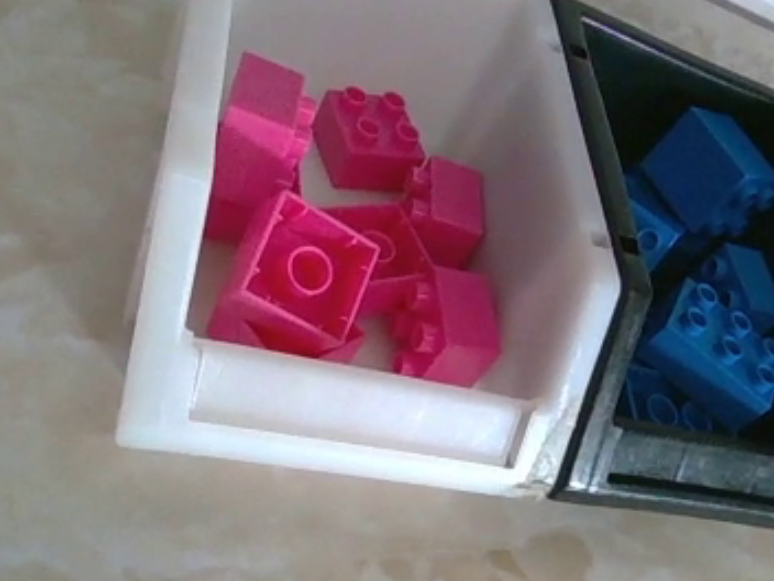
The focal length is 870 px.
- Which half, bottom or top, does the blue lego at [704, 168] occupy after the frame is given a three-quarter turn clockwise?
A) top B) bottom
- A
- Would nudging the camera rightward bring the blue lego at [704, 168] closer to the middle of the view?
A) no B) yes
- B
